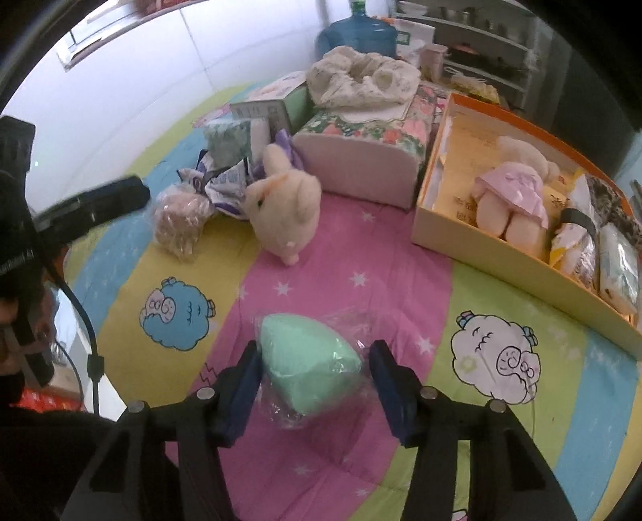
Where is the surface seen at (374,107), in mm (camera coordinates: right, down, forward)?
(37, -115, 131)

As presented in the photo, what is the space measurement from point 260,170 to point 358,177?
2.58 inches

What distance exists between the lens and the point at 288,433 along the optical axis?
0.374 feet

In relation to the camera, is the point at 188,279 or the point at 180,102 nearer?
the point at 188,279

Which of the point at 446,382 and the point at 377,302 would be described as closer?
the point at 446,382

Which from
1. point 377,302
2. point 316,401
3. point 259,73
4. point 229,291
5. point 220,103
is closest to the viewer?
point 316,401

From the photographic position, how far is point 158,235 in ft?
0.544

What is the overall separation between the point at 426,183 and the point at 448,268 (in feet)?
0.180

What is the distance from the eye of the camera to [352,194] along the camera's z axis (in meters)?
0.172

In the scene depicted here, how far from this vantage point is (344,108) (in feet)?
0.446

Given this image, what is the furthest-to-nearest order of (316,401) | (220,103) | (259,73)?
1. (259,73)
2. (220,103)
3. (316,401)

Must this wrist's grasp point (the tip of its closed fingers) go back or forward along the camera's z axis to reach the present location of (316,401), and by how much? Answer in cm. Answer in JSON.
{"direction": "back", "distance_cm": 3.3}

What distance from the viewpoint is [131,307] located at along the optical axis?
0.169 meters

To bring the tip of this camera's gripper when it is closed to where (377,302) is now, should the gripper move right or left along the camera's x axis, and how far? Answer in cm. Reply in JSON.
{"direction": "right", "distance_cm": 3.3}

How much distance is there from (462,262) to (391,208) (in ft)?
0.206

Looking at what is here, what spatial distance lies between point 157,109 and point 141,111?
1.42 inches

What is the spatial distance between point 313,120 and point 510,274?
0.535ft

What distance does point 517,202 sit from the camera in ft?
0.368

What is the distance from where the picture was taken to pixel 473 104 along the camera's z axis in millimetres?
192

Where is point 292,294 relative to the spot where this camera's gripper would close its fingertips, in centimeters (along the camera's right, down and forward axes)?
(-1.7, -2.8, 2.1)

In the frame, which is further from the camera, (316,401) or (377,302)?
(377,302)

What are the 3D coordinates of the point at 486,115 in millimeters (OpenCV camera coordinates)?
(202, -199, 193)

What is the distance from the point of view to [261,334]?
0.115m

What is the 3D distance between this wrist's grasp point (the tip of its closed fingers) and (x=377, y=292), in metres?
0.046

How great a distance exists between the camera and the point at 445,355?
119 millimetres

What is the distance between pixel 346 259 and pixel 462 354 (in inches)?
3.59

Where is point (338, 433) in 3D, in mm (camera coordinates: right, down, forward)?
(10, 80, 110)
